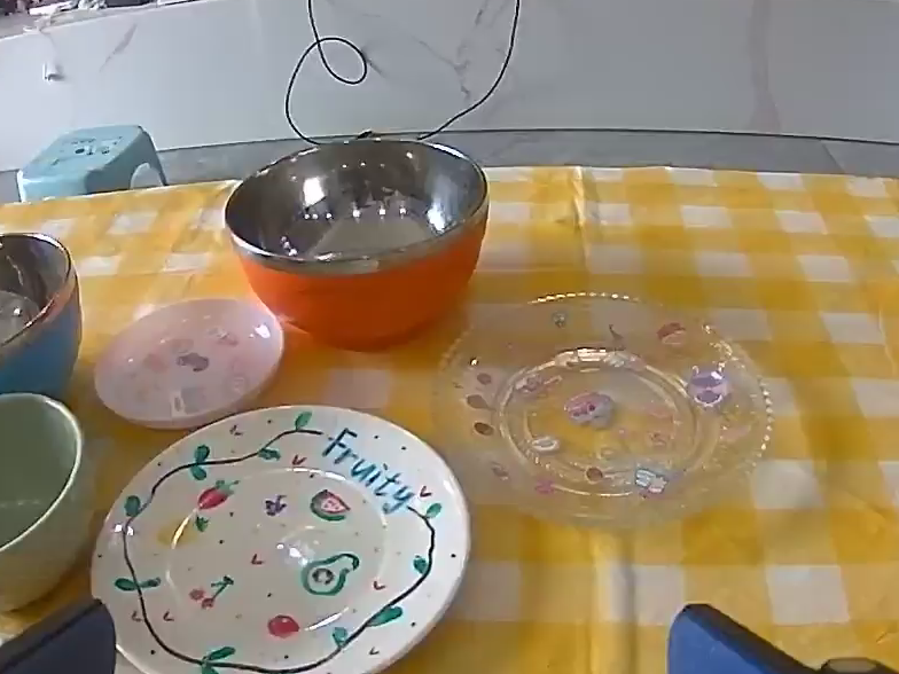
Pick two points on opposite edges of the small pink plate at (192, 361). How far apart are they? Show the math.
Physical size ≈ 9.6 cm
Edge pixels: (94, 388), (284, 339)
Size in the image = √((284 - 94)² + (388 - 339)²) = 196 px
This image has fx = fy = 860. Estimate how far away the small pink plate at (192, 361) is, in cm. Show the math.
Depth = focal length · physical size / size in the image = 860 · 9.6 / 196 = 42.1 cm
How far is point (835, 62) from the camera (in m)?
1.334
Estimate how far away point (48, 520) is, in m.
0.279
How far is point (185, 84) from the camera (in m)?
1.494
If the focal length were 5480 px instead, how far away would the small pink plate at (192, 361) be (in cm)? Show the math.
Depth = focal length · physical size / size in the image = 5480 · 9.6 / 196 = 268.4 cm
